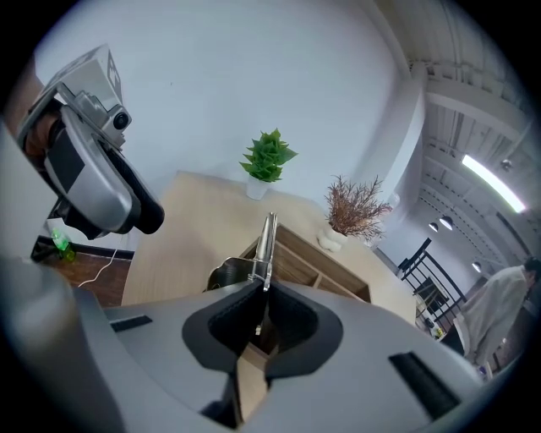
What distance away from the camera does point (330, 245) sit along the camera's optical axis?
0.425 m

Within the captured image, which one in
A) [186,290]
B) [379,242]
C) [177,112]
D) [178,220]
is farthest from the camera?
[379,242]

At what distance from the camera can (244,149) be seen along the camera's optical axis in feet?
2.079

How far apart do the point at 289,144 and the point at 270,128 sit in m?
0.154

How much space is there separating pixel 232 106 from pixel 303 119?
0.409 metres

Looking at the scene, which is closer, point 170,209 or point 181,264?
point 181,264

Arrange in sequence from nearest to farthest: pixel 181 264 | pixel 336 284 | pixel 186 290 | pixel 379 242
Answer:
pixel 336 284 → pixel 186 290 → pixel 181 264 → pixel 379 242

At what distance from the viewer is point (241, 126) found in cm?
55.7

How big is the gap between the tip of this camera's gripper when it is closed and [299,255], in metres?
0.122

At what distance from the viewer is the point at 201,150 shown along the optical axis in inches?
21.77

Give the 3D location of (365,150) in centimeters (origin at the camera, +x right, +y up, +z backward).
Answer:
(92.5, 63.7, -97.2)

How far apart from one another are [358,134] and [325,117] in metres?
0.433

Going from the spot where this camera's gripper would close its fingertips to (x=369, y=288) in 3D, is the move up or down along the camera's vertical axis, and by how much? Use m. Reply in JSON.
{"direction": "down", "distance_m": 0.061}

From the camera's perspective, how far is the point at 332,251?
17.34 inches

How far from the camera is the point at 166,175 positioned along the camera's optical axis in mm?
541

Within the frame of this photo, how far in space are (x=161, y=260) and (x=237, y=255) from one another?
151mm

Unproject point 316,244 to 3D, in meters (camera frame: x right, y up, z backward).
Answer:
(0.173, -0.100, -0.443)

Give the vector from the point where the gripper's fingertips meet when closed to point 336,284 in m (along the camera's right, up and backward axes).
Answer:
(0.095, -0.034, -0.037)

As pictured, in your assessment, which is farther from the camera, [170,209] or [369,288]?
[170,209]

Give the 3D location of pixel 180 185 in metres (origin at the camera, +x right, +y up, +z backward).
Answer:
(-0.337, 0.121, -0.423)

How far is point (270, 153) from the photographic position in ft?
1.482

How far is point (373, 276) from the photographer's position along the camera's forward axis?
40.4 centimetres

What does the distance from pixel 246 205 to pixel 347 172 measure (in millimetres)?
1050

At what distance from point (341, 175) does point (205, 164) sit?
1087 millimetres

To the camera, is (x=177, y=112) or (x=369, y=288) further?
(x=177, y=112)

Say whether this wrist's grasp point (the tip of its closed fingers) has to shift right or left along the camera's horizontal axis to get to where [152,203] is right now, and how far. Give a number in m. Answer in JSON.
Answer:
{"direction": "left", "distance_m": 0.080}

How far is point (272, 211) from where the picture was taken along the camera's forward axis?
538mm
